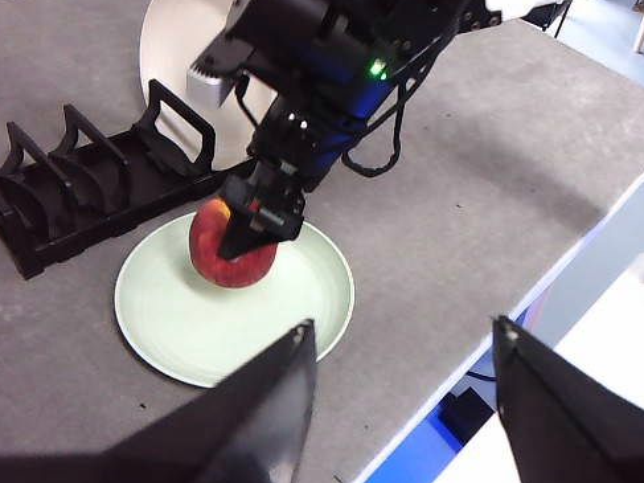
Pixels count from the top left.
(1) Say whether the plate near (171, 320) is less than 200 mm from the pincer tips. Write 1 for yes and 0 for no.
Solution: 0
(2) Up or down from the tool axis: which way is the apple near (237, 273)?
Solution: down
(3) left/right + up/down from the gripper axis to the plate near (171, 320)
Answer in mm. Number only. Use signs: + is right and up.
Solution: -198, -190
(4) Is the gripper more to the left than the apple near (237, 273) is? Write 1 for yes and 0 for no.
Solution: 0
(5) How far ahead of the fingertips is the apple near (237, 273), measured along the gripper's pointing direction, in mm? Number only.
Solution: 331
